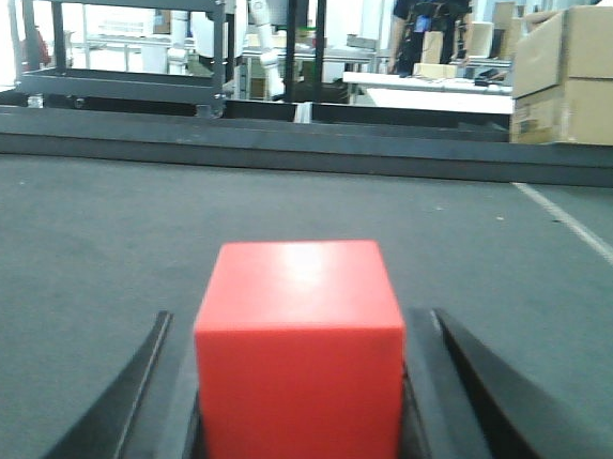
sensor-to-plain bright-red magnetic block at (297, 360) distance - 8.5 cm
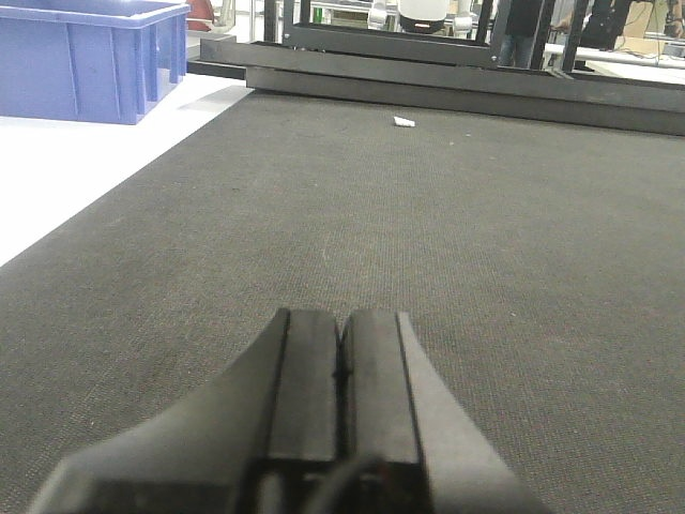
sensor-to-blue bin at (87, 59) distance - 79.1 cm
